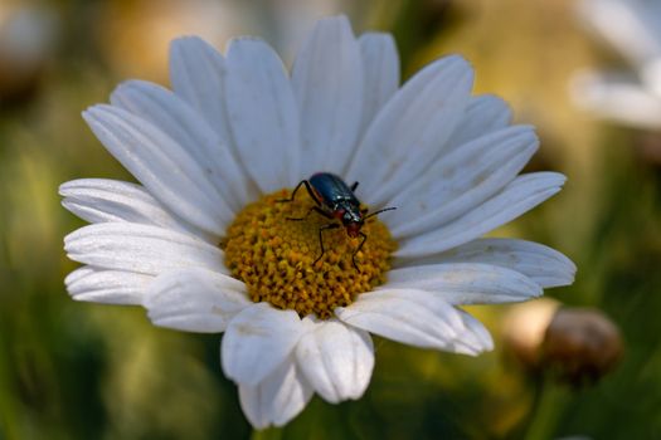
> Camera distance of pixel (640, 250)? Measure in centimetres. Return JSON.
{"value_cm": 18.2}
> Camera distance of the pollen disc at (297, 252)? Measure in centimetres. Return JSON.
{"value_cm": 13.4}
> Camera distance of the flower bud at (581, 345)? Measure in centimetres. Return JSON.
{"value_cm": 14.1}
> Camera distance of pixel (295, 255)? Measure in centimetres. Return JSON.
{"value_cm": 13.3}
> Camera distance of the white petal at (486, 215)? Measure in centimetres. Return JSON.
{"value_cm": 13.1}
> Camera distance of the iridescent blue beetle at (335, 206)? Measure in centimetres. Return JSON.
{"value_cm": 13.3}
